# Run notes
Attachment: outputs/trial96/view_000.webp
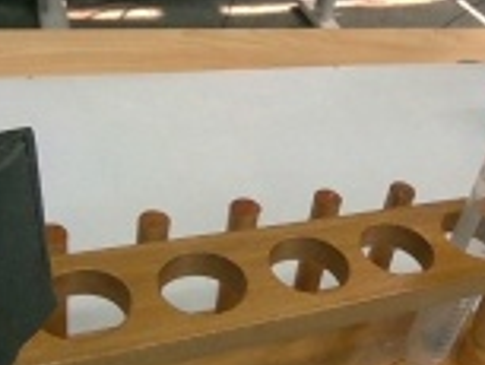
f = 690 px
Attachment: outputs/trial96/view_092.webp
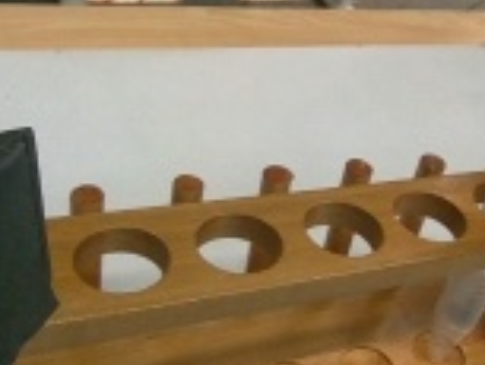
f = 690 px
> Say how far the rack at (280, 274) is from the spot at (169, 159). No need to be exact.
177 millimeters
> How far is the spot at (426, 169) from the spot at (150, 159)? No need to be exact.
148 millimeters
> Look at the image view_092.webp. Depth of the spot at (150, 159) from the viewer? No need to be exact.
342 millimeters
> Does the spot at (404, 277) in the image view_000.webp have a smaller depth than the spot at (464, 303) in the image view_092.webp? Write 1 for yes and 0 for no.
1
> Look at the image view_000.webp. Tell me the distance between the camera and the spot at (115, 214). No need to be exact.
326 millimeters
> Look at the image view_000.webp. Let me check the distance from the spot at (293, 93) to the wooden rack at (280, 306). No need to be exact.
273 millimeters
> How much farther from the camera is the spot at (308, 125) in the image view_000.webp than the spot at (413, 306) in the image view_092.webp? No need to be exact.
141 millimeters
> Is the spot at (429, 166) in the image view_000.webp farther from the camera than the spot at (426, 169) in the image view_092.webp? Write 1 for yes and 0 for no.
1
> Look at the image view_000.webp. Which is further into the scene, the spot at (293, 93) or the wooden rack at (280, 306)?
the spot at (293, 93)
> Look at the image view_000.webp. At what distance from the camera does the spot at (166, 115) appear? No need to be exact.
395 millimeters
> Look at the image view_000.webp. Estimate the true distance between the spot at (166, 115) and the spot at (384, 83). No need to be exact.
160 millimeters
